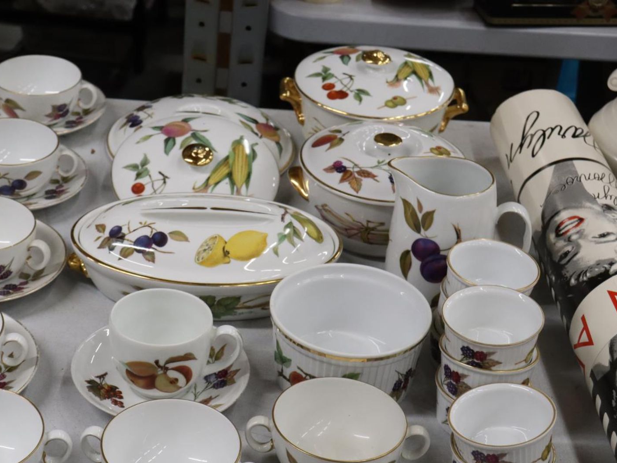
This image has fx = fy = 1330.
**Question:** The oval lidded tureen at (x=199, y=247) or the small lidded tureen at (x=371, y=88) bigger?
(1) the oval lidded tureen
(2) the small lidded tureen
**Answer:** 1

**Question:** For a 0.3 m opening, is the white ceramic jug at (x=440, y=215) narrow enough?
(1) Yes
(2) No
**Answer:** 1

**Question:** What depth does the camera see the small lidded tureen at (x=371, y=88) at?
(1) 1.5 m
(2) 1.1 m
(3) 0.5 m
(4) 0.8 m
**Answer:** 1

